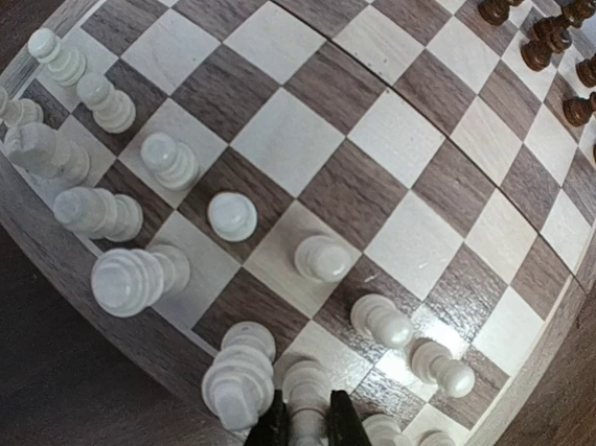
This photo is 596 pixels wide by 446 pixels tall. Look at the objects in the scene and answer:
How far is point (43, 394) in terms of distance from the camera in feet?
0.424

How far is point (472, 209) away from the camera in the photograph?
0.129m

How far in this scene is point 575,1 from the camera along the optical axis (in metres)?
0.110

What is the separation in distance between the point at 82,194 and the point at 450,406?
15.2 cm

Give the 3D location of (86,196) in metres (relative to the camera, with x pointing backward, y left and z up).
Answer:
(-0.079, 0.055, 0.007)

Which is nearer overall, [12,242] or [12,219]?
[12,219]

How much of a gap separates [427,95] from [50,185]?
0.154 metres

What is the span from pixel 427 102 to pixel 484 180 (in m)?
0.040

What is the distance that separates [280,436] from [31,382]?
5.66 inches

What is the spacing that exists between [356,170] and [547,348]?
12.4 centimetres

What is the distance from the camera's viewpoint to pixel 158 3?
121 mm

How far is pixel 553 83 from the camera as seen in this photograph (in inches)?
5.49

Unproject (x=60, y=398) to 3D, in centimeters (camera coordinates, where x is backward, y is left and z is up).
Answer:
(-13.0, 11.7, -8.5)

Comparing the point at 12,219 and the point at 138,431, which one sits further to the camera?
the point at 138,431

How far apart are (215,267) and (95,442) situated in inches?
4.62

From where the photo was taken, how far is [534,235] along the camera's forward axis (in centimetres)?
13.1

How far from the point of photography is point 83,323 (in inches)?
5.31

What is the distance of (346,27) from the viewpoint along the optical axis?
0.128 metres

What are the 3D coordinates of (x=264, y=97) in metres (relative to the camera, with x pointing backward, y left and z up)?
(-0.123, 0.013, 0.046)

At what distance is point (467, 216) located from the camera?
0.128 metres
